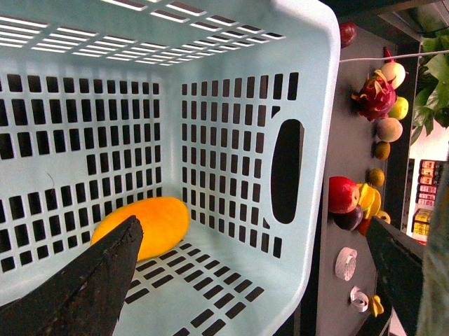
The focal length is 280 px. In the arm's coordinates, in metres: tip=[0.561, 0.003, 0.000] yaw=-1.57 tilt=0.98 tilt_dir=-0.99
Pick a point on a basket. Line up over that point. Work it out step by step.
Basket: at (195, 101)
Spot straight below the gripper: (20, 177)
Offset right in the image ~ 0.154 m
Offset up in the image ~ 0.087 m
Image right, in the arm's axes = (cos(yaw), sin(yaw)) = (cos(-1.57), sin(-1.57)) = (0.001, -1.000)
Image up, in the arm's axes = (-sin(yaw), cos(yaw)) = (1.000, 0.001)
Move = offset right * image right + offset up * image up = 0.154 * (0.001, -1.000) + 0.087 * (1.000, 0.001) = (0.087, -0.154) m
New position = tip + move = (0.561, 0.003) + (0.087, -0.154) = (0.648, -0.151) m
Distance to move = sqrt(0.087**2 + (-0.154)**2) = 0.177 m
Lined up already (within 0.02 m)? 0.177 >= 0.02, so no
